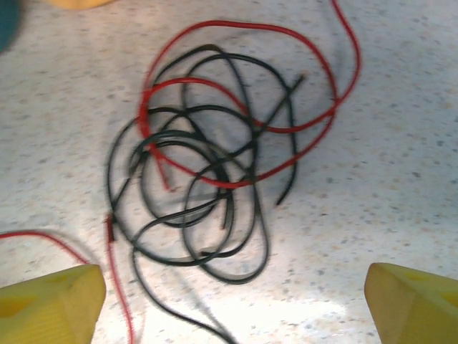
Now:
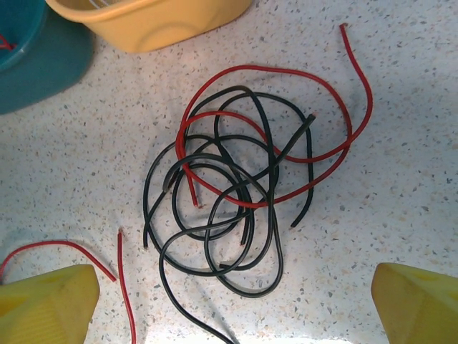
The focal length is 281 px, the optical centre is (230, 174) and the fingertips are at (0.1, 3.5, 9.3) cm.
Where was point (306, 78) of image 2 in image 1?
[284, 34]
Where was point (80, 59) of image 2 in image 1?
[7, 20]
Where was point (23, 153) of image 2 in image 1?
out of view
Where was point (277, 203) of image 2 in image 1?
[259, 180]
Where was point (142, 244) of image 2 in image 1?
[109, 237]
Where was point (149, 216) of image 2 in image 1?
[113, 205]
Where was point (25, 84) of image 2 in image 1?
out of view
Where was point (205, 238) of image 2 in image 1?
[181, 225]
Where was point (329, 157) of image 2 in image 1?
[314, 125]
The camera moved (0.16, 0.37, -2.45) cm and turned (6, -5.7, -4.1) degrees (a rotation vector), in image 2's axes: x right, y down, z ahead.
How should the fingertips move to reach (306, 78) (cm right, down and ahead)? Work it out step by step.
In image 1: (284, 34)
Lens distortion: small
Without the rotation = (284, 34) rotated by (-6, 5.7, 4.1) degrees = (319, 71)
Disparity in x = 319 - 306 = 13 px
Pixels from centre = 319 - 230 = 89 px
Depth = (focal length × move right - pixels from centre × move ahead) / disparity = (281 × 0.16 - 89 × (-2.45)) / 13 = (44.96 - (-218.05)) / 13 = 263.01 / 13 = 20.2 cm
Right of the camera = (x - centre x) × depth / focal length = (306 - 230) × 20.2 / 281 = 5.5 cm
Down from the camera = (y - centre y) × depth / focal length = (78 - 174) × 20.2 / 281 = -6.9 cm
From the fingertips = (right, down, depth) - fingertips = (5.5, -6.9, 20.2) - (0.1, 3.5, 9.3) = (5.4, -10.4, 10.9) cm
Between the fingers? no
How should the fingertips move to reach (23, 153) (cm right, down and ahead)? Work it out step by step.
In image 1: out of view, so can't triangulate
Depth by eye ≈ 26.5 cm
Right of the camera ≈ -19.7 cm
Down from the camera ≈ -2.0 cm
From the fingertips = (right, down, depth) - fingertips = (-19.7, -2.0, 26.5) - (0.1, 3.5, 9.3) = (-19.8, -5.5, 17.2) cm
Between the fingers? no
